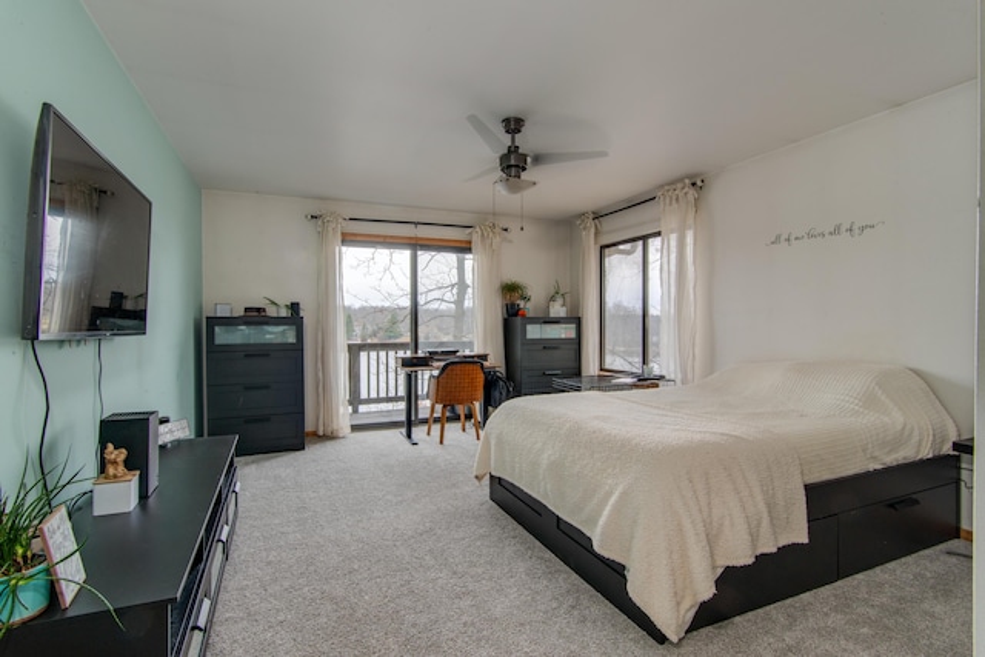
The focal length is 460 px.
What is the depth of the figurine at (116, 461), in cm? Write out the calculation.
Endpoints: (110, 442), (110, 480)
Real span ≈ 13.3 cm
Span in the image = 480 − 442 = 38 px
Depth = focal length × real span ÷ span in the image = 460 × 13.3 ÷ 38 = 161.0 cm
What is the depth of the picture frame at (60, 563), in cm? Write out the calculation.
Endpoints: (50, 513), (74, 599)
Real span ≈ 20.8 cm
Span in the image = √((74 − 50)² + (599 − 513)²) = 89 px
Depth = focal length × real span ÷ span in the image = 460 × 20.8 ÷ 89 = 107.5 cm
